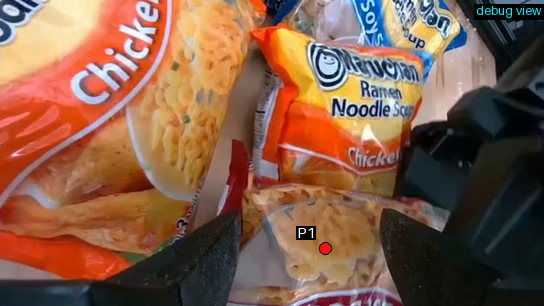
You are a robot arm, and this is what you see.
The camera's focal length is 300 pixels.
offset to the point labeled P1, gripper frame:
7 millimeters to the right, 15 millimeters down, 4 millimeters forward
